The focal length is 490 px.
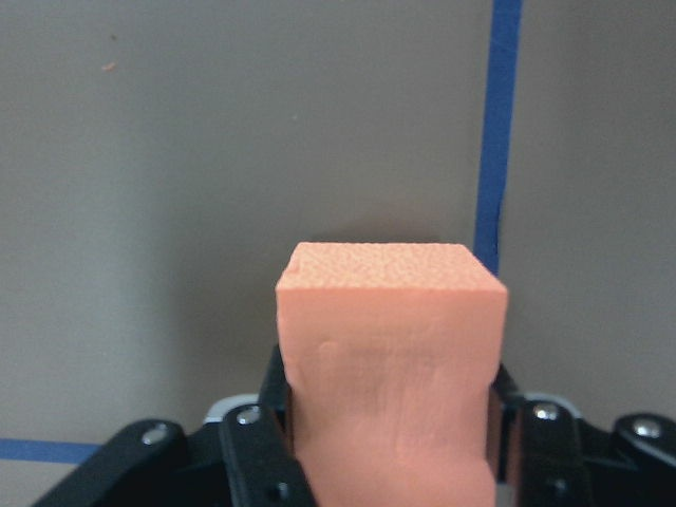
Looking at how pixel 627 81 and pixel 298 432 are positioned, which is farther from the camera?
pixel 627 81

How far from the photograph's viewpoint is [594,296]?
187mm

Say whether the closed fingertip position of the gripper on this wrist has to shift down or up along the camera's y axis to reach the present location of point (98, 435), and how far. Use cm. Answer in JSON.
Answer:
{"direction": "down", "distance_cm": 3.9}

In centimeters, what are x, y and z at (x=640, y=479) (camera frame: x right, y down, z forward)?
(5.7, 4.4, 9.5)

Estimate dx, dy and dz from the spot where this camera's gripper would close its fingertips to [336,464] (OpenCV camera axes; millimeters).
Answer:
(-14, 17, -30)

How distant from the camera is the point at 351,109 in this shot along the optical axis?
0.178 metres

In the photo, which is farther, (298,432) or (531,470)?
(298,432)

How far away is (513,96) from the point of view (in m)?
0.174

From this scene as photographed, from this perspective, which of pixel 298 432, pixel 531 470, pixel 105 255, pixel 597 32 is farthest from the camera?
pixel 105 255

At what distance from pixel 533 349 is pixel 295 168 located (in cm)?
11.5

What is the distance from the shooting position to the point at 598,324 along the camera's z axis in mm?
189

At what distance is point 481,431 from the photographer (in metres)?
0.128

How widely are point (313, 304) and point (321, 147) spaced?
78mm

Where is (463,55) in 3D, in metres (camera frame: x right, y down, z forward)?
(0.041, -0.069, 0.173)

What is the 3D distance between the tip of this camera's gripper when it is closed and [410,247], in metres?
0.044

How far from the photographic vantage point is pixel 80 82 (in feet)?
0.595

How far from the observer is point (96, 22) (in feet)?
0.580

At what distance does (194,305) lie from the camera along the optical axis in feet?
0.641

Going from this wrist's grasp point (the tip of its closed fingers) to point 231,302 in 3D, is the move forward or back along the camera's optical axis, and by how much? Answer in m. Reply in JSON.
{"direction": "forward", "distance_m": 0.035}

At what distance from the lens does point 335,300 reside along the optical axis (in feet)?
0.399

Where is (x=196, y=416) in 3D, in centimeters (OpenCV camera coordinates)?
(-6.2, 6.8, 20.5)

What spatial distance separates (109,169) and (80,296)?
5.3cm

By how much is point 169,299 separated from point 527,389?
0.146m

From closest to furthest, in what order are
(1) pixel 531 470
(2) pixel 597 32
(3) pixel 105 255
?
(1) pixel 531 470 < (2) pixel 597 32 < (3) pixel 105 255

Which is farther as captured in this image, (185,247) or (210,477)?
(185,247)

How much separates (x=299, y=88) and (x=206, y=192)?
0.052 meters

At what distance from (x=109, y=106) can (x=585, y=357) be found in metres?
0.204
